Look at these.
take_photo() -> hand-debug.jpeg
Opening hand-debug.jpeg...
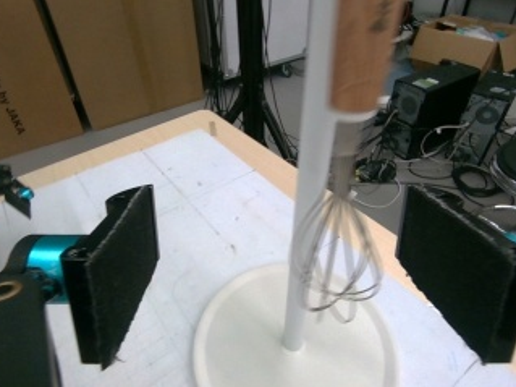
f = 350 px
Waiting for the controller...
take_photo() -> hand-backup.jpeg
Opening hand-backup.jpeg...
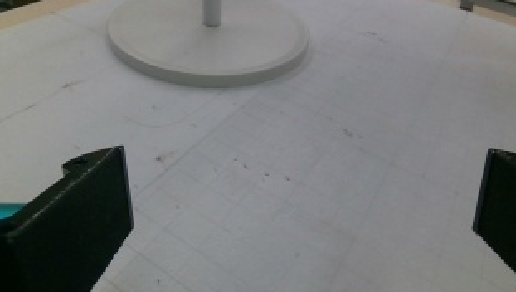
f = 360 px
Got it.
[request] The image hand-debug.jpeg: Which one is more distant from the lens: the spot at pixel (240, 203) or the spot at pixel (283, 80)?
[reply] the spot at pixel (283, 80)
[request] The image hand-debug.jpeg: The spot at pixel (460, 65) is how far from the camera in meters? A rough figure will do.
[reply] 1.7 m
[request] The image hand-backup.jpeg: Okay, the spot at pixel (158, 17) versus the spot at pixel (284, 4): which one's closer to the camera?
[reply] the spot at pixel (158, 17)
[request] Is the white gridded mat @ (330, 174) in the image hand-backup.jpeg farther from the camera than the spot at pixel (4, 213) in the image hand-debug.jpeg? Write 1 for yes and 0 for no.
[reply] 0
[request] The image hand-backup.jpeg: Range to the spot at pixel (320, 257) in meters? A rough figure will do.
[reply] 0.2 m
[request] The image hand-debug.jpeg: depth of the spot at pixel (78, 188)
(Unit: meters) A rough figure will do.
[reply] 0.6 m
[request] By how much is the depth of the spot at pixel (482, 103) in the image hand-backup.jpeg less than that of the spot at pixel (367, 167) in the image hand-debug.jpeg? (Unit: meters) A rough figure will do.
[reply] 1.3 m
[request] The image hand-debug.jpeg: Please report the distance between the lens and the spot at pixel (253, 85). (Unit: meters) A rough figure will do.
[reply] 1.5 m
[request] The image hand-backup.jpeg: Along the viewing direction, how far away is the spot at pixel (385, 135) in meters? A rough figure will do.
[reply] 0.3 m
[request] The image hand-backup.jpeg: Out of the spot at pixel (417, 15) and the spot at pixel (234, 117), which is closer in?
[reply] the spot at pixel (234, 117)
